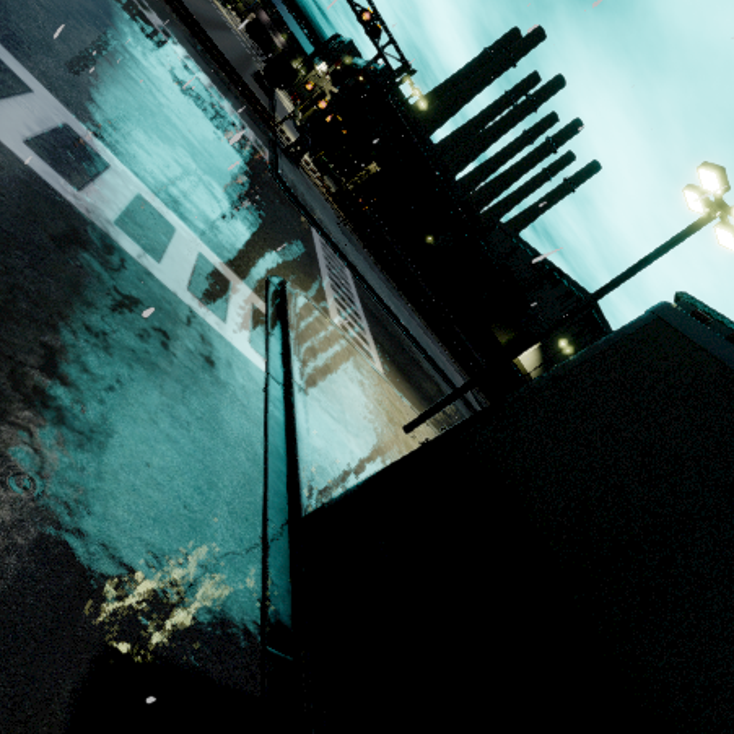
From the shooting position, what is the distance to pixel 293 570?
6.22 m

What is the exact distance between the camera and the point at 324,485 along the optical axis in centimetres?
794

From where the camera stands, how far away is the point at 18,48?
9.43 metres

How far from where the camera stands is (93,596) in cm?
415

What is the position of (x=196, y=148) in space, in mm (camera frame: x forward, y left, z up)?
(15332, 4769, 6163)

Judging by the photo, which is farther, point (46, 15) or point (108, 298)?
point (46, 15)

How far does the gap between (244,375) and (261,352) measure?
4.11 ft

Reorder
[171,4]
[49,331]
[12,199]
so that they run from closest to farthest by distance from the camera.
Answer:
1. [49,331]
2. [12,199]
3. [171,4]

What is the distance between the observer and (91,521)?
4.57 meters

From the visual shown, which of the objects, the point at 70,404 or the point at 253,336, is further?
the point at 253,336

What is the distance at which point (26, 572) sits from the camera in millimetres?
3877

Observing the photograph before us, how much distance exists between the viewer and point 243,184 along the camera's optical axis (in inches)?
695

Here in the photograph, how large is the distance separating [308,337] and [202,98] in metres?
14.3

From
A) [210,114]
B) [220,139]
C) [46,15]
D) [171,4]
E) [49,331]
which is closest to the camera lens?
[49,331]

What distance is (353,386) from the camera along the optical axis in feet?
41.6

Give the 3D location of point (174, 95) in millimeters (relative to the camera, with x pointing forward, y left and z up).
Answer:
(17354, 6044, 8656)

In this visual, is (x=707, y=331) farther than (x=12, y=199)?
No

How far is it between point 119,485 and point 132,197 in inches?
244

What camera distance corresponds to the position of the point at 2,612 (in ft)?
11.8

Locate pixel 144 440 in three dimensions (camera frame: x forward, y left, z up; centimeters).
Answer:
(573, 231, -77)

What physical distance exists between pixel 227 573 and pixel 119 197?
21.6 feet

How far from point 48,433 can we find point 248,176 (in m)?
16.2

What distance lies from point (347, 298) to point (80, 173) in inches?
507
